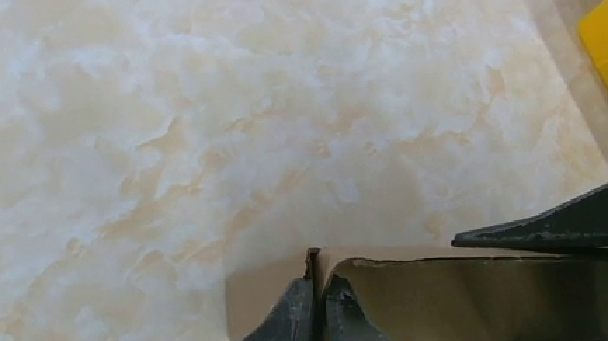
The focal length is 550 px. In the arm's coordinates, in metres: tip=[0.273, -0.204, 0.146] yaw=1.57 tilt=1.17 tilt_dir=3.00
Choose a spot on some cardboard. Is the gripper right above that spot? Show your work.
Cardboard: pixel (441, 299)
Spot straight below the gripper: (236, 330)
Offset right in the picture: about 0.037 m
Offset up in the picture: about 0.000 m
Picture right, in the arm's axes = (cos(yaw), sin(yaw)) = (cos(1.57), sin(1.57)) = (0.001, 1.000)
Picture up, in the arm's axes = (-sin(yaw), cos(yaw)) = (-1.000, 0.001)
Move = offset right * picture right + offset up * picture up = 0.037 * (0.001, 1.000) + 0.000 * (-1.000, 0.001) = (0.000, 0.037) m
New position = tip + move = (0.273, -0.204) + (0.000, 0.037) = (0.273, -0.167) m
Distance to move = sqrt(0.000^2 + 0.037^2) = 0.037 m
Lined up (within 0.02 m)? 0.037 >= 0.02, so no
